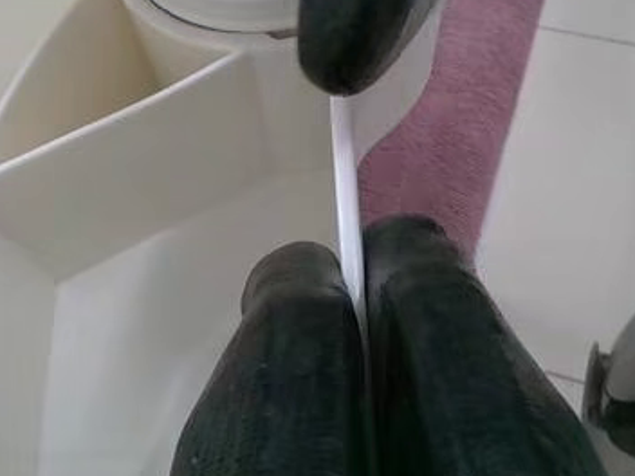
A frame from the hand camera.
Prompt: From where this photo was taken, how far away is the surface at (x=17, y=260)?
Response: In this image, the depth of the surface at (x=17, y=260) is roughly 166 mm.

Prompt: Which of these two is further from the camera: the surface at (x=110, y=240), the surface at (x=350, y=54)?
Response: When the surface at (x=110, y=240) and the surface at (x=350, y=54) are compared by camera distance, the farther is the surface at (x=110, y=240).

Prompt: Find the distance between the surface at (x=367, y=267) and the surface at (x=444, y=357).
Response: The segment joining the surface at (x=367, y=267) and the surface at (x=444, y=357) has a length of 26 mm.

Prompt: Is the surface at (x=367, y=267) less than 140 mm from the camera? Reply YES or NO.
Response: YES.

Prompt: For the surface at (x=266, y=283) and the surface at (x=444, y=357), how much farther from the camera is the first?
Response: Seen from the camera, the surface at (x=266, y=283) lies further off than the surface at (x=444, y=357) by about 23 mm.

